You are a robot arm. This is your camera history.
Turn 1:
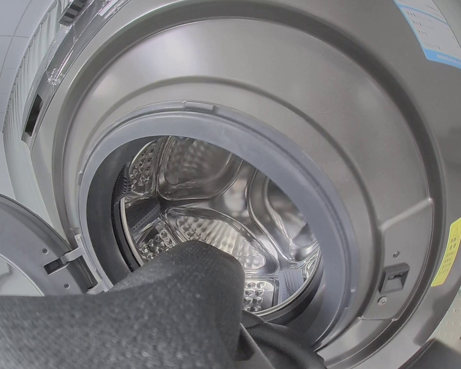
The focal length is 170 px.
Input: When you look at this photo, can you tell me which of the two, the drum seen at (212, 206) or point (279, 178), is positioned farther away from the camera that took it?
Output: drum seen at (212, 206)
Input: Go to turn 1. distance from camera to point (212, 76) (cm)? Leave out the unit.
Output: 9.5
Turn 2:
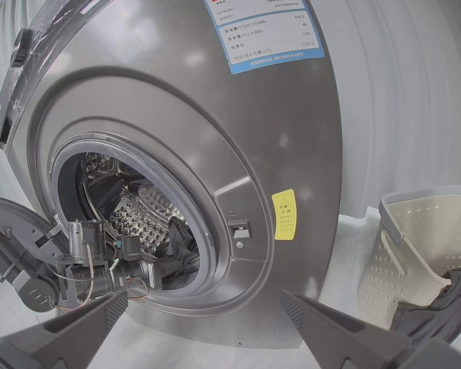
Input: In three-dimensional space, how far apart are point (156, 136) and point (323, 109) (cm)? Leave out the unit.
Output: 13.8
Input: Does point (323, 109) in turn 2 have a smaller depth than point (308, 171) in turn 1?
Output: No.
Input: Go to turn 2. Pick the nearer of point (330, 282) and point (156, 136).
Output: point (156, 136)
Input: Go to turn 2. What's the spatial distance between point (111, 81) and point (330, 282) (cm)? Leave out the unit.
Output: 75.6
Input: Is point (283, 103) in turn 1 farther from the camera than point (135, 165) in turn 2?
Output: No.
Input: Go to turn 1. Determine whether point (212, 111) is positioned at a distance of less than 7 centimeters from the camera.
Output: No.
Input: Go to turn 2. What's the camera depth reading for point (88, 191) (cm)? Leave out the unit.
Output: 29.6
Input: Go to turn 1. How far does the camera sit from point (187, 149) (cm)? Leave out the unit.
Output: 44.5
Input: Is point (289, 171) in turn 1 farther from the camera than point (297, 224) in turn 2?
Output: No.
